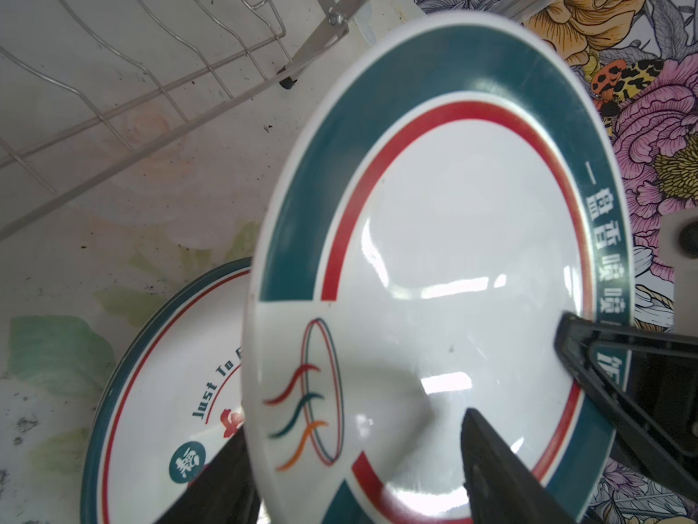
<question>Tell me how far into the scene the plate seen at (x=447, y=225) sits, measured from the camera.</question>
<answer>That's 10.5 cm.</answer>
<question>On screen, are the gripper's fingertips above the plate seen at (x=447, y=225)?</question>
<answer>No.</answer>
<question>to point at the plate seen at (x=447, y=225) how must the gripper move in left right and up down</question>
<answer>Shift 2.9 cm right and 4.9 cm up.</answer>
